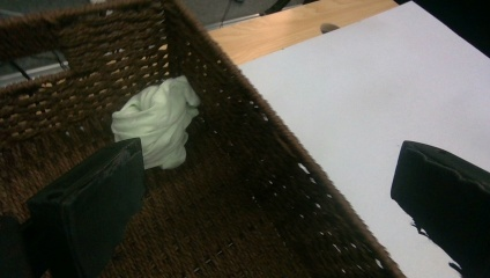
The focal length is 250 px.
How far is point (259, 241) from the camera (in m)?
0.232
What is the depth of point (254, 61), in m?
0.359
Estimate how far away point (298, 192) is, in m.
0.176
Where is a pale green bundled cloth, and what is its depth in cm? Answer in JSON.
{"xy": [154, 118], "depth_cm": 19.8}
